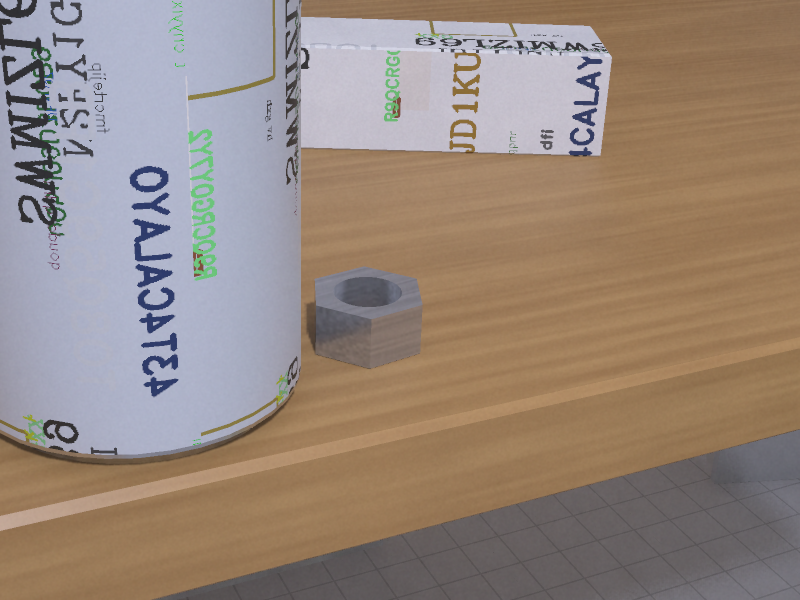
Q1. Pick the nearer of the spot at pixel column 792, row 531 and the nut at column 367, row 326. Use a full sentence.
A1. When the spot at pixel column 792, row 531 and the nut at column 367, row 326 are compared by distance to the camera, the closer is the nut at column 367, row 326.

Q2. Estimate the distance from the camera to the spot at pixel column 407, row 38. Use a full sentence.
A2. The camera sees the spot at pixel column 407, row 38 at a depth of 424 mm.

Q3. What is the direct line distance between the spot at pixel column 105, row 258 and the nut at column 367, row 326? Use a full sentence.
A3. Measured in 3D, the distance from the spot at pixel column 105, row 258 to the nut at column 367, row 326 is 77 mm.

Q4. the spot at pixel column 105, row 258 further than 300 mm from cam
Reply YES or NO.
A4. NO

